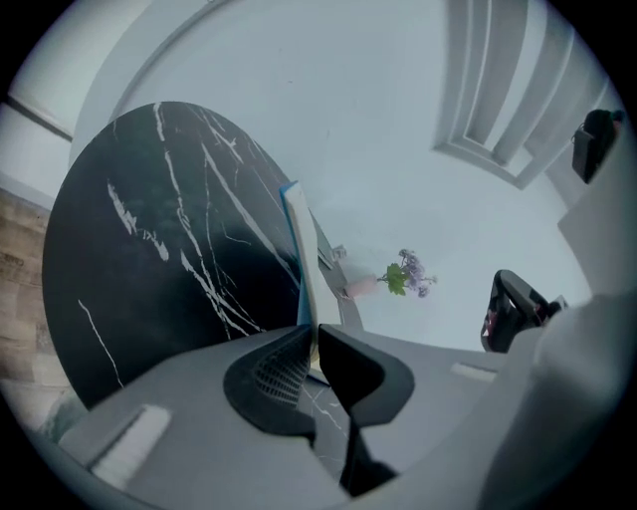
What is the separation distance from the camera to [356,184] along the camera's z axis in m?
0.842

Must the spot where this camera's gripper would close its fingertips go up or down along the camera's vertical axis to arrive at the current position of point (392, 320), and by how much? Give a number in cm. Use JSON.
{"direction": "down", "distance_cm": 25.4}

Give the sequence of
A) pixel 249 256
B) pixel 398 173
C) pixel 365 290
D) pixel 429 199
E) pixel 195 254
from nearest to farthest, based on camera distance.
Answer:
pixel 195 254
pixel 249 256
pixel 365 290
pixel 429 199
pixel 398 173

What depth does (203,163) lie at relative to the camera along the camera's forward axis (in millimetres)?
135

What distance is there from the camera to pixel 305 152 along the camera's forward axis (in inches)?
21.55

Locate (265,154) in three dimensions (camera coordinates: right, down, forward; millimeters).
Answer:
(-176, -335, 446)

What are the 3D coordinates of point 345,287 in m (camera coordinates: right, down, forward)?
(0.111, 0.134, 0.558)

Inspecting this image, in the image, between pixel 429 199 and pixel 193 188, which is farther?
pixel 429 199

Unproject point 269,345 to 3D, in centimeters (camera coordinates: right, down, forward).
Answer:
(-2.7, 5.2, 7.5)

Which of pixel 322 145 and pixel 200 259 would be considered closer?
pixel 200 259

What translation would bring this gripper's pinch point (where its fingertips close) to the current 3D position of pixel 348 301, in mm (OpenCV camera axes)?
(111, 128, 424)

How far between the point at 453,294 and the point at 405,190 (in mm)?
590

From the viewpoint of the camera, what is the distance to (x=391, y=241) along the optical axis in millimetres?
701

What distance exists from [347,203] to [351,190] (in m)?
0.093

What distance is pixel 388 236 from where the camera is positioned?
71.2 centimetres

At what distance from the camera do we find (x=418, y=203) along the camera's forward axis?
2.279 ft

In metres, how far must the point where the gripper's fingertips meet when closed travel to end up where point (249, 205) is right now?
0.182

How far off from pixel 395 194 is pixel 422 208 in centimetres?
16.5

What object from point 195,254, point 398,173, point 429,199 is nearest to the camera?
point 195,254

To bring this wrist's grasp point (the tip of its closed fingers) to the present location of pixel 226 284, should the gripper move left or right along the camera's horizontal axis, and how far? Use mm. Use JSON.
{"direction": "left", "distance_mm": 78}

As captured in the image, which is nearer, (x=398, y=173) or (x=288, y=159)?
(x=288, y=159)

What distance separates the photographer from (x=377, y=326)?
617 millimetres

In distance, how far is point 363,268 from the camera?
0.717m

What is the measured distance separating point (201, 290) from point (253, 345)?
0.163ft

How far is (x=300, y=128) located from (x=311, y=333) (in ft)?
2.015

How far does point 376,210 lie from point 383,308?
19.80 inches

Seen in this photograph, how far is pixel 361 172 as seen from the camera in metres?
0.762
